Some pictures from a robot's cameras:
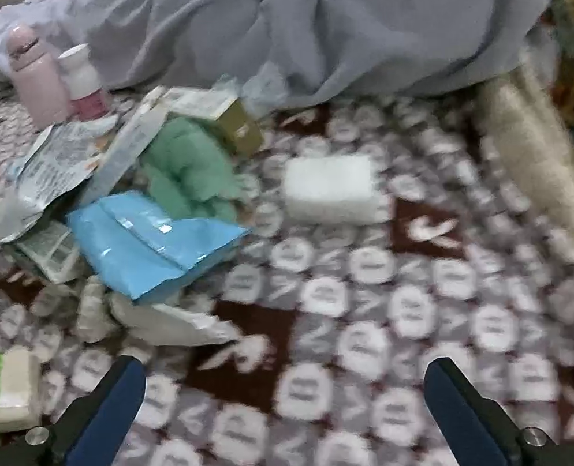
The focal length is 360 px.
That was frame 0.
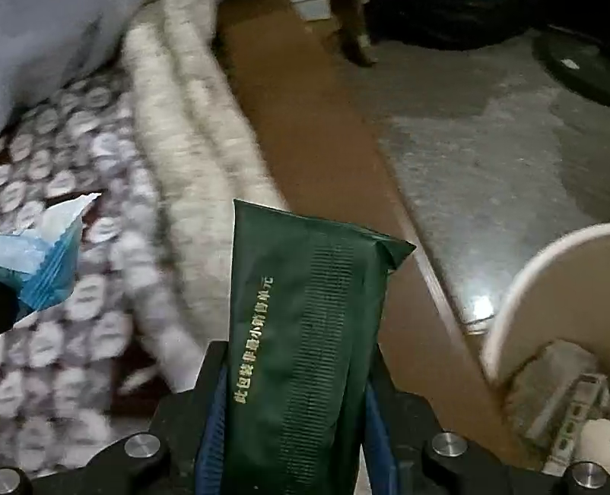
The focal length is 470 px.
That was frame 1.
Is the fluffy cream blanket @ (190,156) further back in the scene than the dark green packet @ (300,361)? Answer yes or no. yes
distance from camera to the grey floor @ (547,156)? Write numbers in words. eighty-one centimetres
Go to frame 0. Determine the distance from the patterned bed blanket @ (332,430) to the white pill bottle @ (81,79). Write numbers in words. forty-five centimetres
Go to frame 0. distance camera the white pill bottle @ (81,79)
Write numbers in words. thirty-six centimetres
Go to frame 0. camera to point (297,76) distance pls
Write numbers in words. twenty-nine centimetres
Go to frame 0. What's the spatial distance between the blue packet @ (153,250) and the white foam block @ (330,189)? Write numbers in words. eleven centimetres
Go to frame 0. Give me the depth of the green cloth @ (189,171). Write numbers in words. twenty-three centimetres
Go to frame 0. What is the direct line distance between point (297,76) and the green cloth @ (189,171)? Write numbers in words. fourteen centimetres
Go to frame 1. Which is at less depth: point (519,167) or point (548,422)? point (548,422)
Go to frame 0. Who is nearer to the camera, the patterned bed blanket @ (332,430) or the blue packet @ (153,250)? the patterned bed blanket
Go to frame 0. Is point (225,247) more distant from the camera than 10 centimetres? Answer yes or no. yes
